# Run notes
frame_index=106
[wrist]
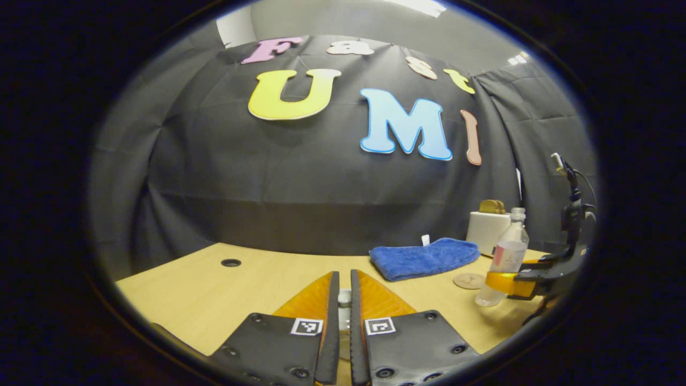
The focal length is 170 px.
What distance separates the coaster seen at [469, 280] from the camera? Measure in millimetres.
288

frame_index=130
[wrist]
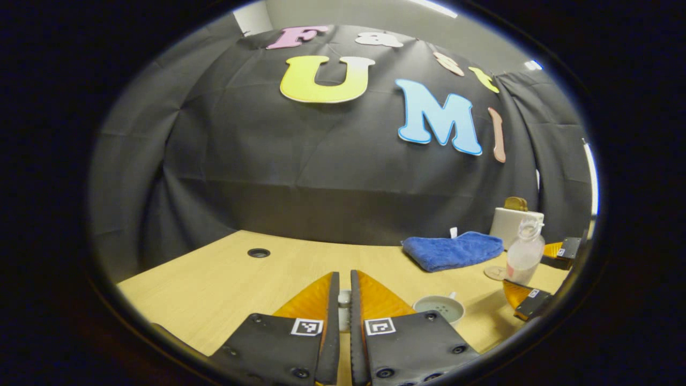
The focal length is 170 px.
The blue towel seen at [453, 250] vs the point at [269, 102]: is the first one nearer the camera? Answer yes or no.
yes

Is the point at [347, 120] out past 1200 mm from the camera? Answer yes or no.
no

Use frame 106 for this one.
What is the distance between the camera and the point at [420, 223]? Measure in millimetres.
574

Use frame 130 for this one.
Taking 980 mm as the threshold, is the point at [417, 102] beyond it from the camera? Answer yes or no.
no

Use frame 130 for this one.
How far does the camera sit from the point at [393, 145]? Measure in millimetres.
512

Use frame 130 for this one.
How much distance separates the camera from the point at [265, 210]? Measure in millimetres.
506

